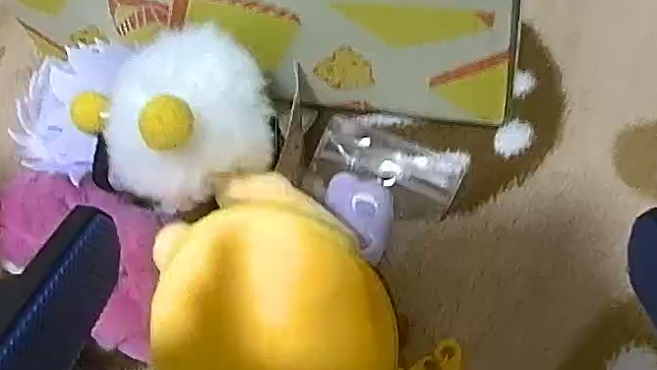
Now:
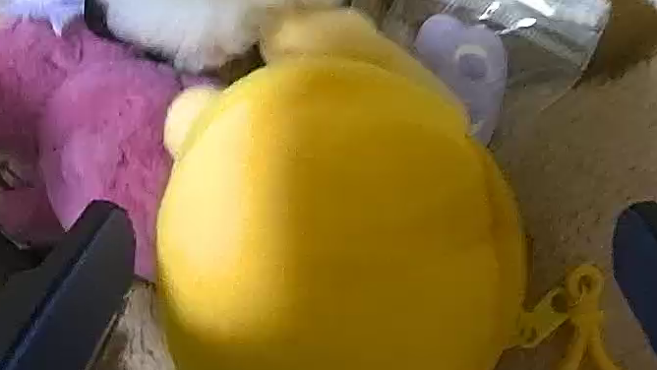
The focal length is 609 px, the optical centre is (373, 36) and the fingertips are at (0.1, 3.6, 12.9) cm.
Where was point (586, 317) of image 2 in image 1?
out of view
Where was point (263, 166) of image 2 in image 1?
[217, 273]
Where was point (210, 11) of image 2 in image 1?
[184, 176]
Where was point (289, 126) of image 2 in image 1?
[233, 248]
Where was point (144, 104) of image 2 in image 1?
[137, 236]
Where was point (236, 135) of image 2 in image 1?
[199, 254]
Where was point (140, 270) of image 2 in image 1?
[136, 352]
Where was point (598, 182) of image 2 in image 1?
[457, 283]
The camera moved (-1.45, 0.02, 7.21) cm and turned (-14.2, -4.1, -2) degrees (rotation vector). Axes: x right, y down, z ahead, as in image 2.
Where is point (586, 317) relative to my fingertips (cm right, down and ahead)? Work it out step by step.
Match in image 1: out of view, so can't triangulate
Depth: about 12.8 cm
Right of the camera: about 5.1 cm
Down from the camera: about 6.7 cm
Offset = (right, down, depth) - fingertips = (5.1, 6.7, 12.8) - (0.1, 3.6, 12.9) = (5.0, 3.1, -0.1) cm
Between the fingers? no
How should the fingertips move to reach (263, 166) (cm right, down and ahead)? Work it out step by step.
Match in image 1: (217, 273)
Lens distortion: too large to triangulate
Depth: about 11.0 cm
Right of the camera = (x - centre x) * depth / focal length = (263 - 373) * 11.0 / 609 = -2.0 cm
Down from the camera = (y - centre y) * depth / focal length = (166 - 36) * 11.0 / 609 = 2.3 cm
Offset = (right, down, depth) - fingertips = (-2.0, 2.3, 11.0) - (0.1, 3.6, 12.9) = (-2.1, -1.3, -1.9) cm
Between the fingers? maybe
